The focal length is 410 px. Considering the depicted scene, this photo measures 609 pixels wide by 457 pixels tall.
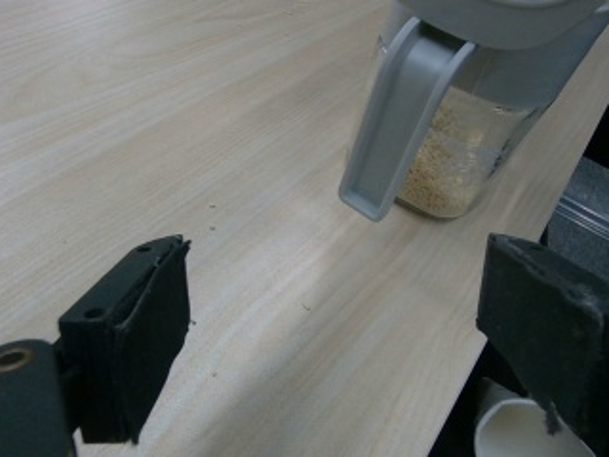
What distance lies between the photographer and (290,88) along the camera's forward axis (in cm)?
25.8

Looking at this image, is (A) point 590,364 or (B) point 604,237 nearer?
(A) point 590,364

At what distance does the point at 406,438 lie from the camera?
141 mm

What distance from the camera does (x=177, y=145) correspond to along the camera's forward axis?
0.21m

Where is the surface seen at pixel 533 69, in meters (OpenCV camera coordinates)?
(0.078, -0.054, 0.140)

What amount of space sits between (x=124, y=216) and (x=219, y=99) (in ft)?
0.32

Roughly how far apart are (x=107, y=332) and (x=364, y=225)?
0.15 m

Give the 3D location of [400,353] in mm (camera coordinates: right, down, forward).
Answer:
(37, 48, 160)

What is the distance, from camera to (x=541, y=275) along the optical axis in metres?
0.08

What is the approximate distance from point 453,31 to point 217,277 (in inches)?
4.79

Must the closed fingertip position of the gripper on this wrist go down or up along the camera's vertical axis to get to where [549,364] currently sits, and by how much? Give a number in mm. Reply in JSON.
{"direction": "down", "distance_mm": 17}

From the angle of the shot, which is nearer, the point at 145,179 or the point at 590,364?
the point at 590,364

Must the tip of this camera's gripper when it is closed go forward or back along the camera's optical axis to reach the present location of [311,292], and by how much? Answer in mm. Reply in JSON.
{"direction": "forward", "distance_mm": 57}

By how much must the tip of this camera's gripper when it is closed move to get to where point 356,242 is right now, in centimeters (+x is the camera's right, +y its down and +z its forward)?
(1.5, -0.1, 7.7)

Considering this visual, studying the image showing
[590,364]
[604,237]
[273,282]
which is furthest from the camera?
[604,237]

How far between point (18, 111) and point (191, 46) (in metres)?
0.11

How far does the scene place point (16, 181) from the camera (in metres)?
0.18

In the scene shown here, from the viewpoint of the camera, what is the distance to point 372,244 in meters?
0.19

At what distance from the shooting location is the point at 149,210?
18.3cm

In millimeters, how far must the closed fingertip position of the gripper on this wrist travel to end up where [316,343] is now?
57

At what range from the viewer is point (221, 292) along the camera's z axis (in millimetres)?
165

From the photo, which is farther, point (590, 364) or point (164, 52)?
point (164, 52)

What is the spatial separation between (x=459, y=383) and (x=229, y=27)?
0.876 ft

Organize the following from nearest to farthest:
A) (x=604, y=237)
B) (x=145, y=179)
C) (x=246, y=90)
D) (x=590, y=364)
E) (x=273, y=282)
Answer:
(x=590, y=364)
(x=273, y=282)
(x=145, y=179)
(x=246, y=90)
(x=604, y=237)

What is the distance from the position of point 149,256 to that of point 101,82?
0.19 m

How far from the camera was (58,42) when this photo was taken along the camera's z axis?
0.25m

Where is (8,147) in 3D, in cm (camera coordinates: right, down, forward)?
(-14.0, -3.8, 19.3)
